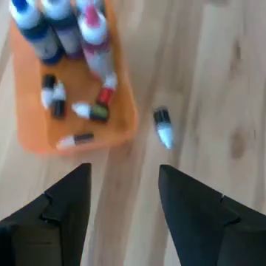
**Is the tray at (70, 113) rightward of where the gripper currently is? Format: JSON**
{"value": false}

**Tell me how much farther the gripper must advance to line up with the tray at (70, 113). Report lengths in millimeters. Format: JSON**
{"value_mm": 218}

